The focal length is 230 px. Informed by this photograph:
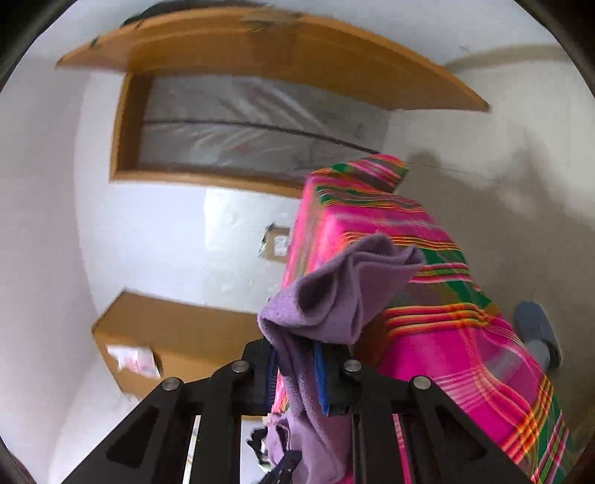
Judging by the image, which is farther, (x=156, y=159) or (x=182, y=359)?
(x=156, y=159)

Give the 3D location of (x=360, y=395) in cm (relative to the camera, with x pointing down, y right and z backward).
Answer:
(4.5, 2.2, -6.5)

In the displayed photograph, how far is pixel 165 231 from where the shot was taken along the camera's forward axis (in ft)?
4.764

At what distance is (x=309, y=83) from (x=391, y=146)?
74.0cm

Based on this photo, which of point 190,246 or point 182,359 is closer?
point 182,359

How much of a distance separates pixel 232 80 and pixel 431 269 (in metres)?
1.807

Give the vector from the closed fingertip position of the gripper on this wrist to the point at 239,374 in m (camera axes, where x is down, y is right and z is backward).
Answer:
(0.005, -0.022, 0.054)

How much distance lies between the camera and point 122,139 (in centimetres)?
111.0

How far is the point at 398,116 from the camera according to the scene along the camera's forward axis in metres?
1.269

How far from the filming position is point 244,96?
132.6cm

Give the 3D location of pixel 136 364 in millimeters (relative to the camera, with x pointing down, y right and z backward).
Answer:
(665, -1033, -1108)

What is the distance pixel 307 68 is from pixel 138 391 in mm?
2669

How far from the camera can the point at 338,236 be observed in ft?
0.965

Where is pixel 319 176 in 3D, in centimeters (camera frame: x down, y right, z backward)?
(-22.9, 6.4, -58.1)

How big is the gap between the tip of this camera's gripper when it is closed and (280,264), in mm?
1515

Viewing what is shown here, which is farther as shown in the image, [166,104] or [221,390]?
[166,104]

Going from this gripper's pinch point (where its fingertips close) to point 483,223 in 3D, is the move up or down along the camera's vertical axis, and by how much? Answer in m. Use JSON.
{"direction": "up", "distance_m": 0.183}

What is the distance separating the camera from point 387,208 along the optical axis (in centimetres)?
39.8

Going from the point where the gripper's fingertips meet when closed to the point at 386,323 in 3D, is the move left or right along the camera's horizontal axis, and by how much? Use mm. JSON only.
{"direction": "right", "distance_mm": 75}

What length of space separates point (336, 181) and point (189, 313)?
154.1 centimetres

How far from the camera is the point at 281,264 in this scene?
5.392ft

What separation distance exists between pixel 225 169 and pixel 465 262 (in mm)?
1651

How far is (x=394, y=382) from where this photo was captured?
0.233 ft

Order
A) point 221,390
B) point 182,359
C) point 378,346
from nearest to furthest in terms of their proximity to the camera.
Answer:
point 221,390, point 378,346, point 182,359

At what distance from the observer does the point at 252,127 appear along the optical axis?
4.741 feet

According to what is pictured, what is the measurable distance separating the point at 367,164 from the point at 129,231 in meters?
1.697

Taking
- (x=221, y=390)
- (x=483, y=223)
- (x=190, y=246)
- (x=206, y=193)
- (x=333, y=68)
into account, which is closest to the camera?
(x=221, y=390)
